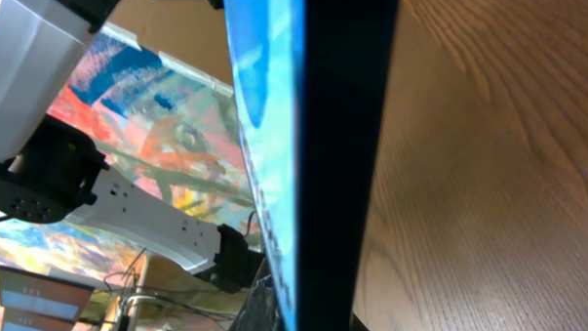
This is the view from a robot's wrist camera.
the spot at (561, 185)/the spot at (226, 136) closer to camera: the spot at (561, 185)
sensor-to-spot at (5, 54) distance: 20.3 centimeters
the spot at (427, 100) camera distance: 44.4 centimeters
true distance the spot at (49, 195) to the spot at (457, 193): 42.9 centimeters
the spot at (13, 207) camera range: 29.0 centimeters
